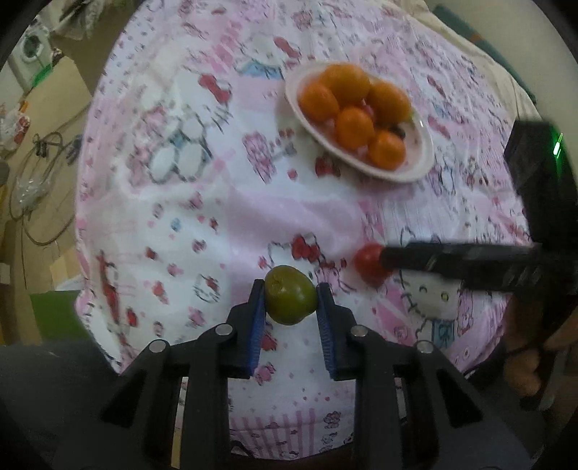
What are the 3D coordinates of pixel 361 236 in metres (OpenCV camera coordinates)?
(0.065, 0.004, 0.195)

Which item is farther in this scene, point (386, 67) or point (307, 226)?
point (386, 67)

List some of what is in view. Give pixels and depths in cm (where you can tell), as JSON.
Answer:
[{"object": "pink Hello Kitty cloth", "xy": [217, 203], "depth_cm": 15.6}, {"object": "green fruit", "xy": [290, 299], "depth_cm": 10.5}, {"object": "floor", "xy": [40, 174]}]

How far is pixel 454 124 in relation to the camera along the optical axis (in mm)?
287

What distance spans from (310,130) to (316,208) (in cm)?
7.0

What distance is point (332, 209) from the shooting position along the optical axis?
193mm

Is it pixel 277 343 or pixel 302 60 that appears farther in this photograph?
pixel 302 60

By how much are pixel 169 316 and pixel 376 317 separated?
15.9 cm

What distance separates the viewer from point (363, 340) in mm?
71

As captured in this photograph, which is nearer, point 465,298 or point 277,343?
point 277,343

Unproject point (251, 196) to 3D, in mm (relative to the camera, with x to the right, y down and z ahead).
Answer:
(-30, -27, 168)

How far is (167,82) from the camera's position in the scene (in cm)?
16.5

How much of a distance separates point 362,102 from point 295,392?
298 millimetres

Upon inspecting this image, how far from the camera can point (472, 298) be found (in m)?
0.183

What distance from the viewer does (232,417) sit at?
112 mm

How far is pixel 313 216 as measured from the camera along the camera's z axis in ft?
0.609

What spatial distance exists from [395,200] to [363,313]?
12.2 centimetres

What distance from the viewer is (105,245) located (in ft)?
0.438
